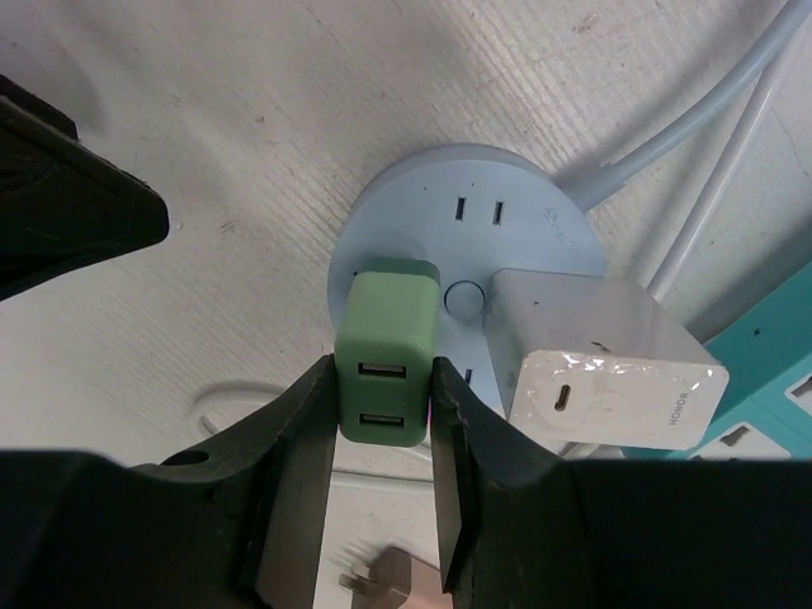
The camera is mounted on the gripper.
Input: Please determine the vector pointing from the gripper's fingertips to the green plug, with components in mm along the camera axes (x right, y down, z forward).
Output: 1, -11, -22
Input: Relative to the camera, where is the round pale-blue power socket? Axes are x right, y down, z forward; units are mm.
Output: 23, -34, 166
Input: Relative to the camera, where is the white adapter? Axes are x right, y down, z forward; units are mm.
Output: 49, 14, 128
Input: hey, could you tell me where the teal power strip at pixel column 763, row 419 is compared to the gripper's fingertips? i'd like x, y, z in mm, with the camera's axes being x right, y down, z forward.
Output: 137, 23, 31
